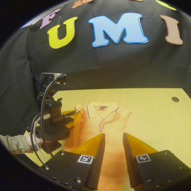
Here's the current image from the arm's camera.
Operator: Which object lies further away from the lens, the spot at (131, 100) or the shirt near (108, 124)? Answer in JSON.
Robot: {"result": "spot at (131, 100)"}
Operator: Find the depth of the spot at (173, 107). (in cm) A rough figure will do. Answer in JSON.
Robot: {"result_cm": 32}
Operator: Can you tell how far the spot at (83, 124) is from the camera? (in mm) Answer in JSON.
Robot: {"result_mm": 397}
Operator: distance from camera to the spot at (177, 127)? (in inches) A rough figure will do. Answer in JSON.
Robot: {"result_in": 9}
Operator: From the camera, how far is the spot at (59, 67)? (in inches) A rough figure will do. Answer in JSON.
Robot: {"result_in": 27}
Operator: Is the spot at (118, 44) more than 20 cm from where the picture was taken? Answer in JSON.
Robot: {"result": true}
